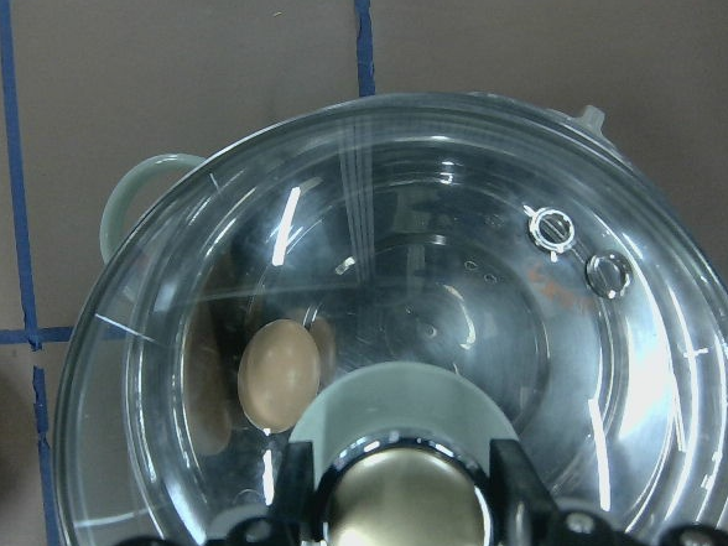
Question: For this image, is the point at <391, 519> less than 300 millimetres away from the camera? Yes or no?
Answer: Yes

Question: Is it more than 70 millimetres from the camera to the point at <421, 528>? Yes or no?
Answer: Yes

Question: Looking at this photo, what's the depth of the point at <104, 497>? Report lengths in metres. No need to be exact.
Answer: Roughly 0.22 metres.

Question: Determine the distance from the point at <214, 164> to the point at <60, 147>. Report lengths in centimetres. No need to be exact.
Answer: Looks like 23 centimetres.

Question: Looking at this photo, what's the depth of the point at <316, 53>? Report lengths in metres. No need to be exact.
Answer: Roughly 0.35 metres from the viewpoint.

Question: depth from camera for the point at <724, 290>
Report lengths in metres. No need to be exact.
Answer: About 0.20 metres.

